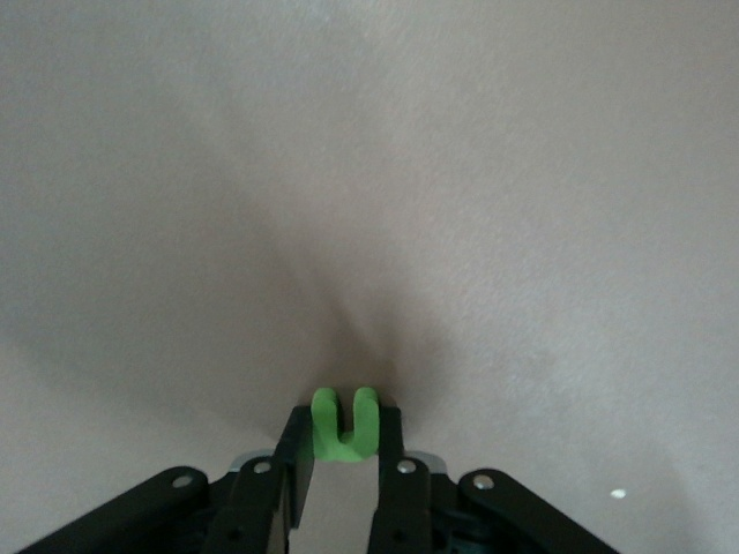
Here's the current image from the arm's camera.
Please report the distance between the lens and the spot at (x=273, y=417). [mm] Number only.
153

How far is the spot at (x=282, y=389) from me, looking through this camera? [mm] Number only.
151

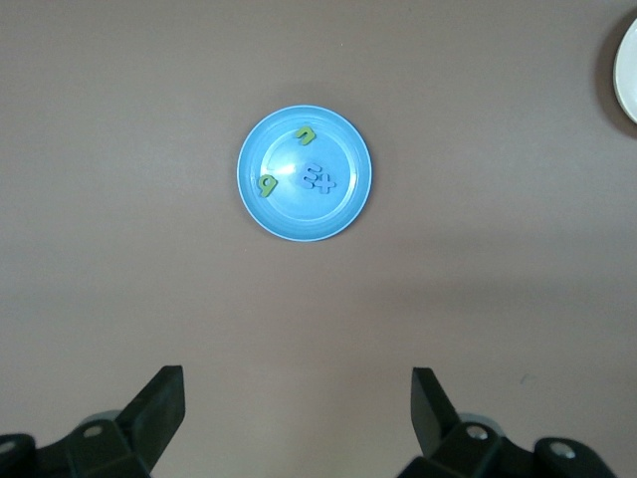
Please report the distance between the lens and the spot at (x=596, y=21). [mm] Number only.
555

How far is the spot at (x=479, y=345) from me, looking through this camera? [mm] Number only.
620

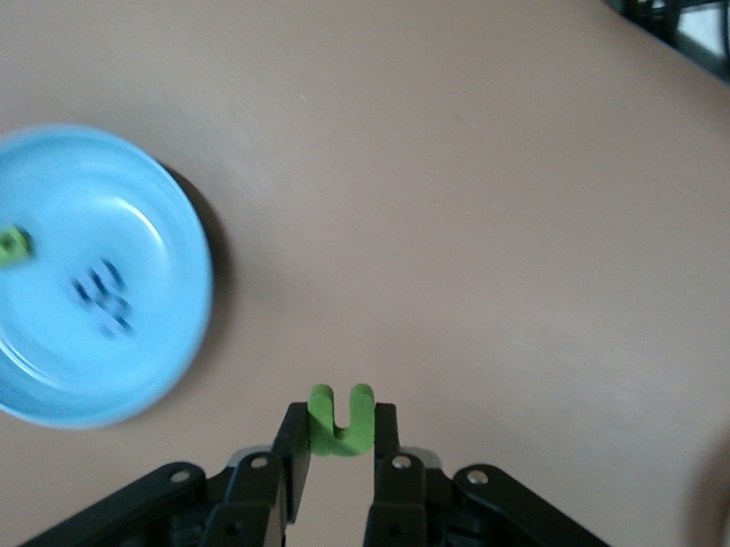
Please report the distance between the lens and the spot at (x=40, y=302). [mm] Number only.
312

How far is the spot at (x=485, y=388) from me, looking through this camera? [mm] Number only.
303

